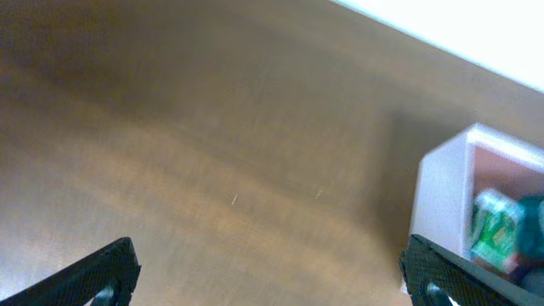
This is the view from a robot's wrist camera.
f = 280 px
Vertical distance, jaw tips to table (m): 0.230
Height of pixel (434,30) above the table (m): 0.020
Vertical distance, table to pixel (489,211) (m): 0.030
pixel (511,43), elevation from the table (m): 0.055
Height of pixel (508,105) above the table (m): 0.000
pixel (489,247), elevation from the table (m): 0.029
